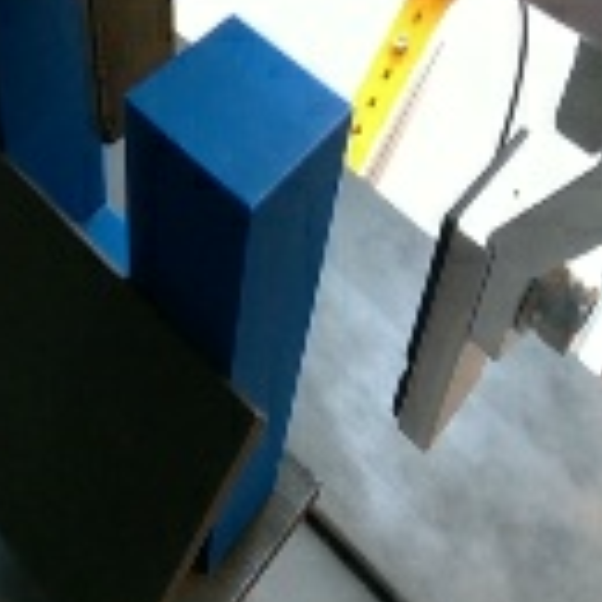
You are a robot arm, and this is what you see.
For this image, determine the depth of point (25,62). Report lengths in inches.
6.2 inches

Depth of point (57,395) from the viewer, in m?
0.146 meters

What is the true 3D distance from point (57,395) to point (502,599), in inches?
10.9 inches

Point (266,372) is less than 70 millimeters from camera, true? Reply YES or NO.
NO

